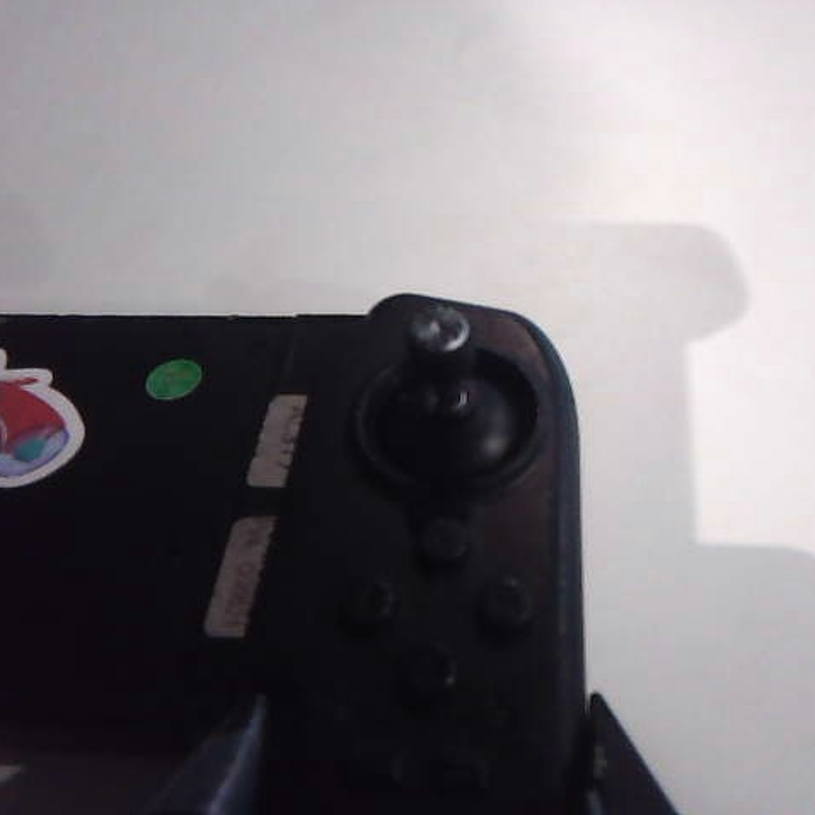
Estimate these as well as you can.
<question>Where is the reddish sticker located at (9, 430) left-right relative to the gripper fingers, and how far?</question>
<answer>left by 7.8 cm</answer>
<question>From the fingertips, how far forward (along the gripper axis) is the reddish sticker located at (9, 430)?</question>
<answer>roughly 5.1 cm</answer>
